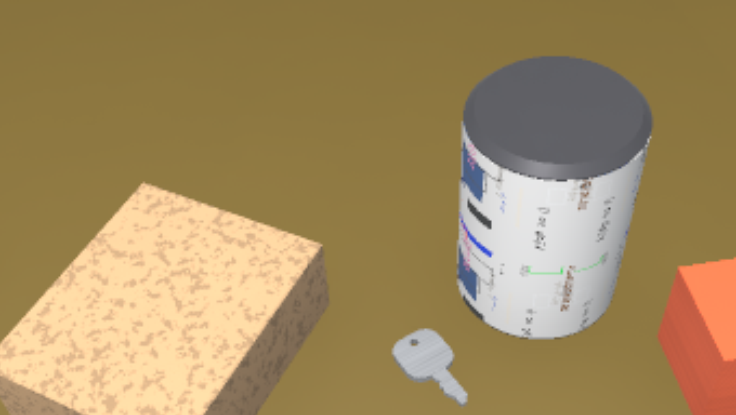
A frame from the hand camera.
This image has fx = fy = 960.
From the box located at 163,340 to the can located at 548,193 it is 17cm.
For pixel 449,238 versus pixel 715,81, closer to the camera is pixel 449,238.
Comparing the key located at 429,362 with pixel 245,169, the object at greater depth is pixel 245,169.
